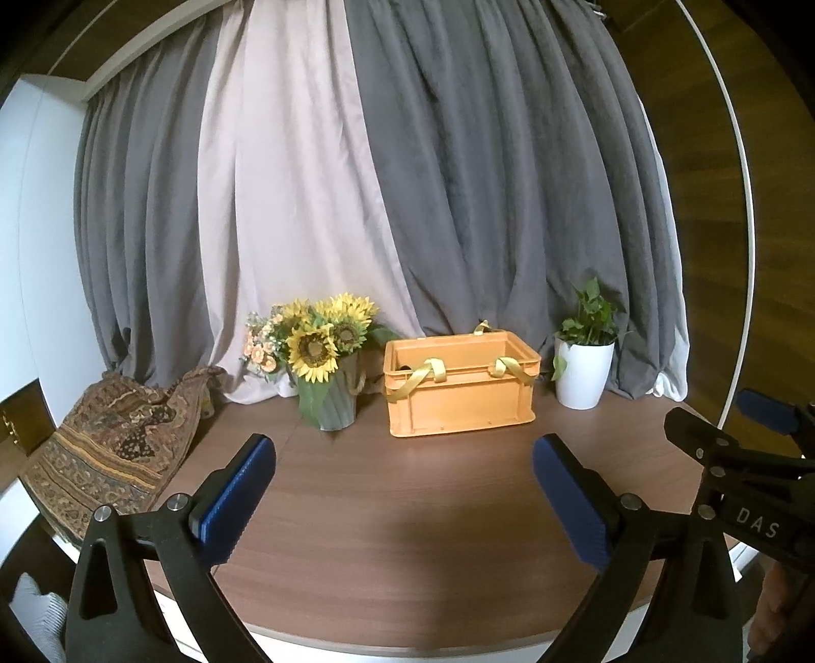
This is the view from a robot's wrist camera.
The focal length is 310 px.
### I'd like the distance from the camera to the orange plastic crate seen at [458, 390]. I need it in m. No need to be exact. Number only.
0.55

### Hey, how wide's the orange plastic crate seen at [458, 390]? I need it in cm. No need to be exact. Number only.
29

